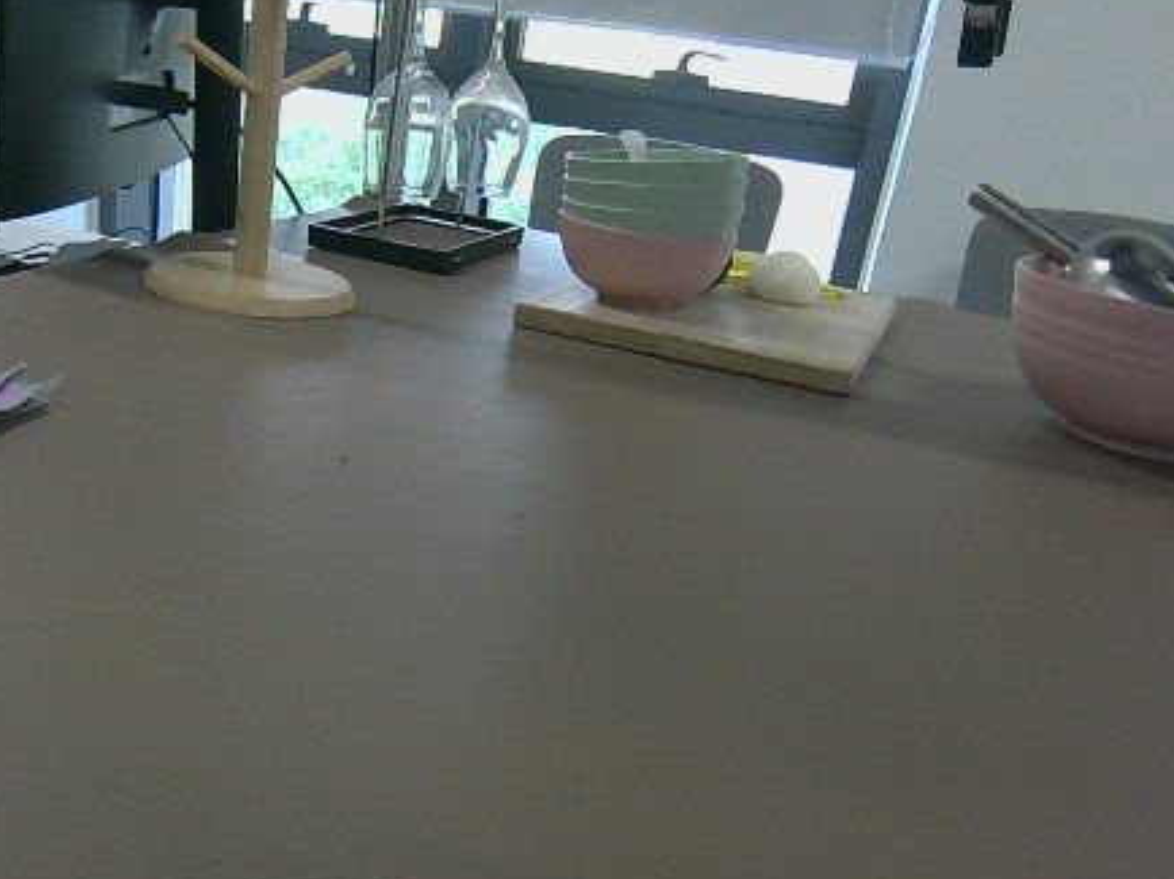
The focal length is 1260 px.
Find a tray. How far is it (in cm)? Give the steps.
Pixel: (420, 239)
Edge pixels: (324, 221), (502, 252)
Span in pixels = √((502 - 324)² + (252 - 221)²) = 181 px
True span ≈ 16.3 cm
Depth = focal length × true span / span in pixels = 1260 × 16.3 / 181 = 113.5 cm
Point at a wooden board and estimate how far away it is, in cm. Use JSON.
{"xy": [815, 347], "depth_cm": 87.9}
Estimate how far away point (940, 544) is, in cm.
59.1
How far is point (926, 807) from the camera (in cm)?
37.9
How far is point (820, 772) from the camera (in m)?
0.392
